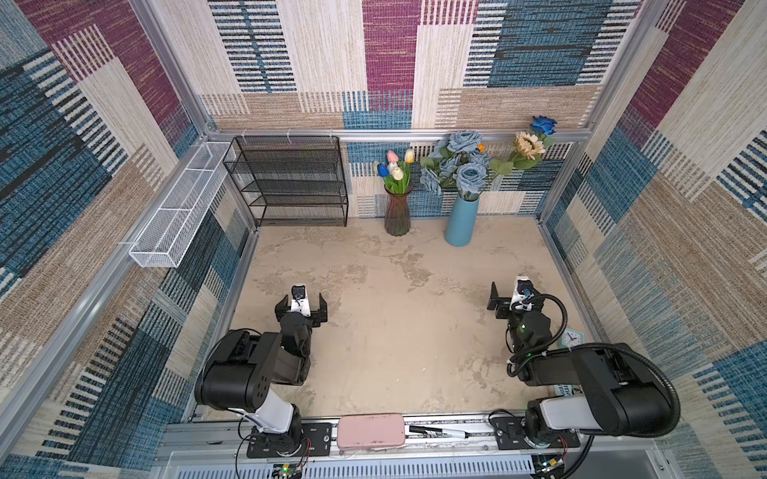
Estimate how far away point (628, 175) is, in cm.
83.5
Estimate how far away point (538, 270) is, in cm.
107.7
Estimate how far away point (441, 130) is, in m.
0.989
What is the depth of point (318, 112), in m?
0.926
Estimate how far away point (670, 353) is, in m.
0.722
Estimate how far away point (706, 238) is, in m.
0.632
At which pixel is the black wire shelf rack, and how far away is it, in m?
(301, 180), 1.131 m
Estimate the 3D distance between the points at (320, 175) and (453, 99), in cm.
52.2
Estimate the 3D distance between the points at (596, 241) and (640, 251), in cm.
18.0
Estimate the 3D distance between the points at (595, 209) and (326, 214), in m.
0.966
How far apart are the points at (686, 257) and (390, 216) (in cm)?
79.9
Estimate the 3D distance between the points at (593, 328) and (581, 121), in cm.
67.4
